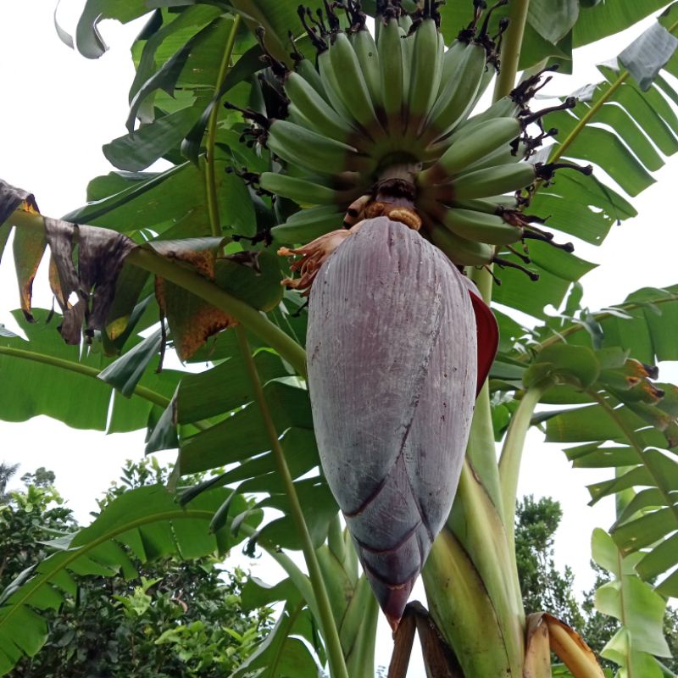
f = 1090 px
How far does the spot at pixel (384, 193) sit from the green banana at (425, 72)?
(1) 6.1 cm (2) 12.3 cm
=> 2
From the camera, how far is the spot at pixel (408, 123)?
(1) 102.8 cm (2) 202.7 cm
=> 1
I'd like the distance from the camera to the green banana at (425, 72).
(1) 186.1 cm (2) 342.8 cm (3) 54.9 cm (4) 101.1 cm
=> 4
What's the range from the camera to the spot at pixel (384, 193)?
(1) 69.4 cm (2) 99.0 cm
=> 2
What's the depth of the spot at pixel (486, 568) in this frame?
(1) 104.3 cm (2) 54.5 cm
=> 1
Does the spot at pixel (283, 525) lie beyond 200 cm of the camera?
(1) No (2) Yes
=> 1
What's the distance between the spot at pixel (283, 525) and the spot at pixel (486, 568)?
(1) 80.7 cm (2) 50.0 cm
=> 2
